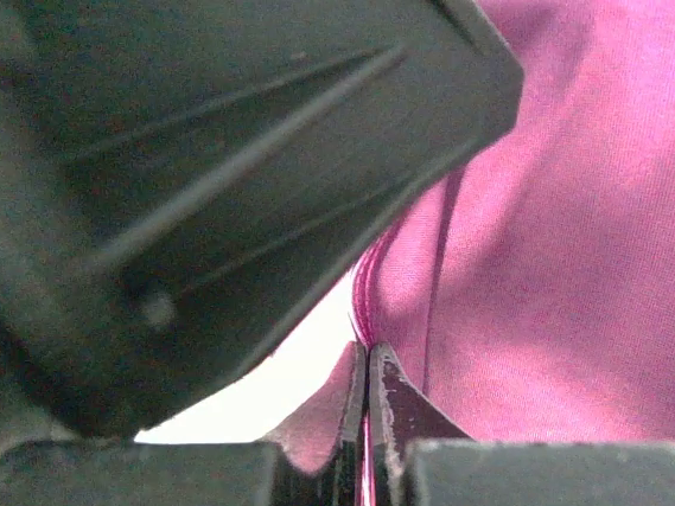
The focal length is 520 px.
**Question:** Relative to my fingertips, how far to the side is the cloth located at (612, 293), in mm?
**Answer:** 57 millimeters to the right

